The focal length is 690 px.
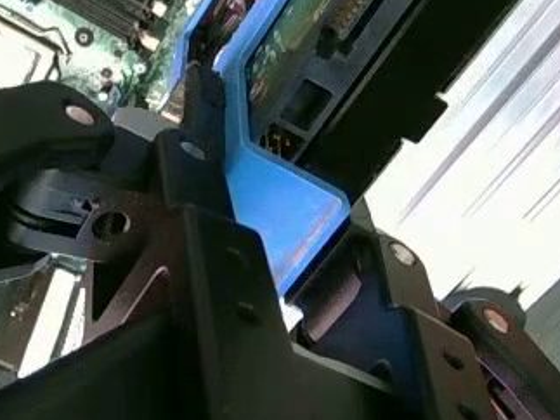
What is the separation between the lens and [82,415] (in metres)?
0.068

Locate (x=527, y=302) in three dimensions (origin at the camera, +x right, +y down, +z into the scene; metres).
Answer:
(0.190, 0.071, 0.555)

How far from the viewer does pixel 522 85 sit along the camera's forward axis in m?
0.462

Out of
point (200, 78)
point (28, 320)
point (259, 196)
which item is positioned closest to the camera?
point (259, 196)

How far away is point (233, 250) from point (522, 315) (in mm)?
511

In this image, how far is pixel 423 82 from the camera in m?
0.129

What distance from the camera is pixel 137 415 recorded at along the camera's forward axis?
0.235 ft

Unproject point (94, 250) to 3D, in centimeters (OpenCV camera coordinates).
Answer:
(-3.0, 0.7, 10.9)

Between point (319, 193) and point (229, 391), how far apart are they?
64mm

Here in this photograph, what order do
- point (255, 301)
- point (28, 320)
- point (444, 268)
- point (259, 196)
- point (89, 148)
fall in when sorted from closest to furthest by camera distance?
point (255, 301) < point (89, 148) < point (259, 196) < point (28, 320) < point (444, 268)

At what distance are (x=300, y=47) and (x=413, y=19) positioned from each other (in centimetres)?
2.2

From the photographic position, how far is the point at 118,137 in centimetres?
11.8

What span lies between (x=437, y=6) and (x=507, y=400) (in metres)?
0.067

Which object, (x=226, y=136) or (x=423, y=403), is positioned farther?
(x=226, y=136)

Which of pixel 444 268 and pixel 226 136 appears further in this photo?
pixel 444 268

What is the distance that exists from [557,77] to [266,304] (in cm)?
42.4

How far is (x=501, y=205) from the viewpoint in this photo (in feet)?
1.668

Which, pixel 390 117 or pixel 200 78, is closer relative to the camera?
pixel 390 117

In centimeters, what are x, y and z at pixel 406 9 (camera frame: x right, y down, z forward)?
(2.2, -3.6, 12.4)

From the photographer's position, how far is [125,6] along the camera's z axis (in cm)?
38.8

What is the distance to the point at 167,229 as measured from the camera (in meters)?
0.097

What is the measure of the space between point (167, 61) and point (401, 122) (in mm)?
307

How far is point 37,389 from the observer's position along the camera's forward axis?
0.223 ft
